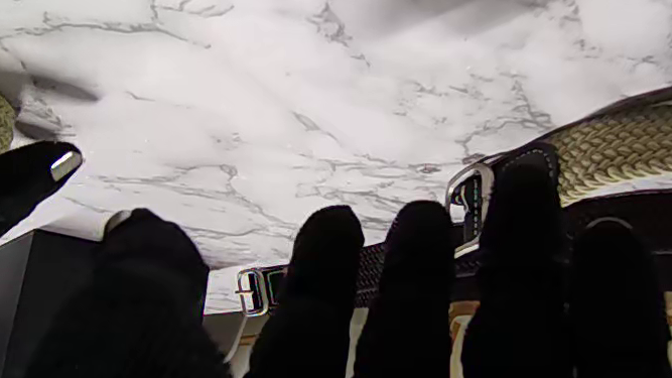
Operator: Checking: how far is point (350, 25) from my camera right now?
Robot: 16.6 centimeters.
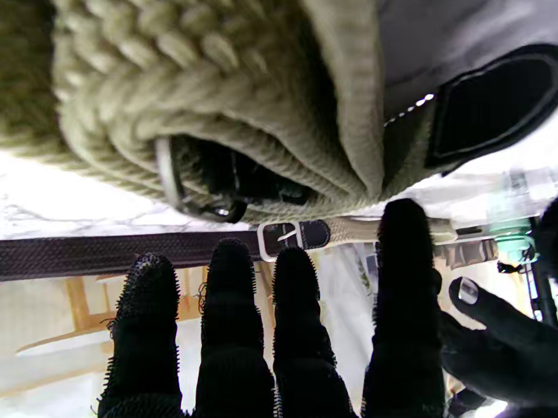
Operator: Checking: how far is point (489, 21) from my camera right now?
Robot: 7.8 centimeters.
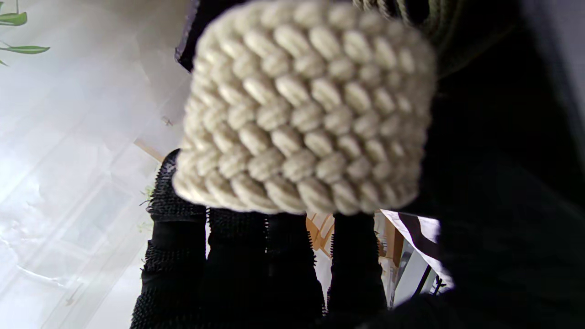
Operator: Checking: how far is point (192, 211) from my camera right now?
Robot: 9.1 centimeters.
